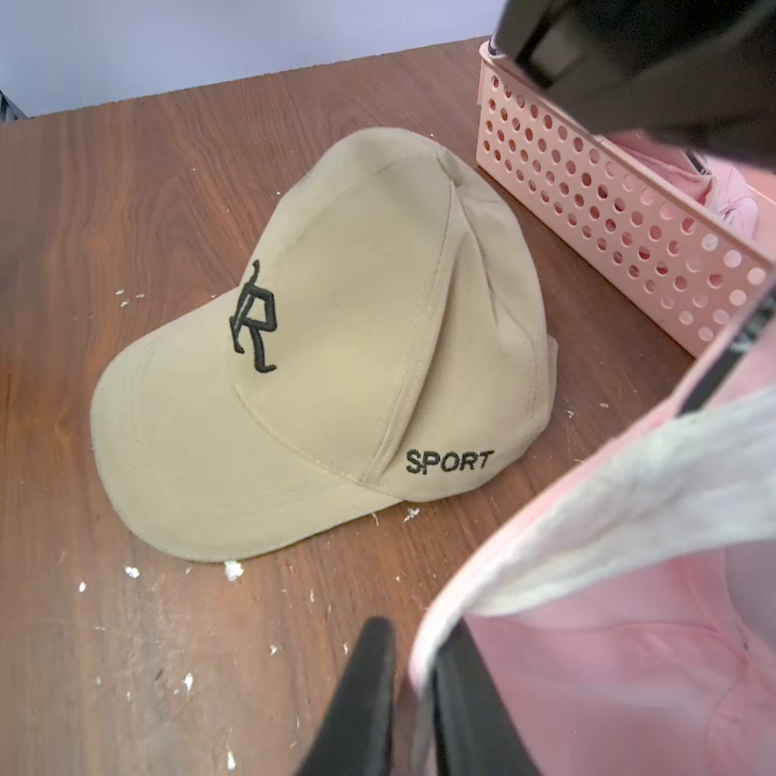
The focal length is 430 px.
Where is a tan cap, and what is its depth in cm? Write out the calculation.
Pixel: (323, 348)
Edges: (167, 553), (513, 216)
Size in pixels = sqrt((513 - 167)**2 + (553 - 216)**2) = 483 px
Real size ~ 24.4 cm
Distance from the camera = focal length * real size / size in pixels = 430 * 24.4 / 483 = 21.7 cm
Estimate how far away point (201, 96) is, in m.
0.466
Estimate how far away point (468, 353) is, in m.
0.212
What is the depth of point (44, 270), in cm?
32.5
